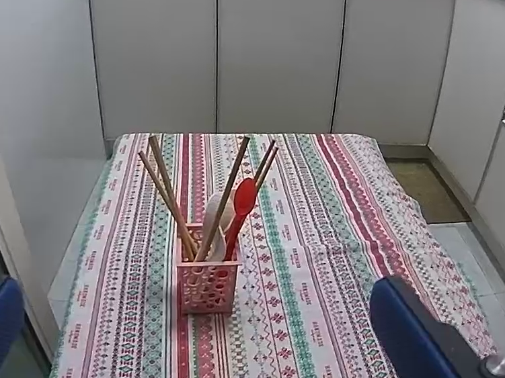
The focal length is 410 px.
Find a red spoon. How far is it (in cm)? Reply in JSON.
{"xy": [245, 195], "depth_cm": 47.6}
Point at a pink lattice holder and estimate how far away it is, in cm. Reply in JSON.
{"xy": [208, 286], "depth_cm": 49.6}
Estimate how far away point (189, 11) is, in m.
1.214
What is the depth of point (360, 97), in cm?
137.5
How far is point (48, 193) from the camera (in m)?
0.951
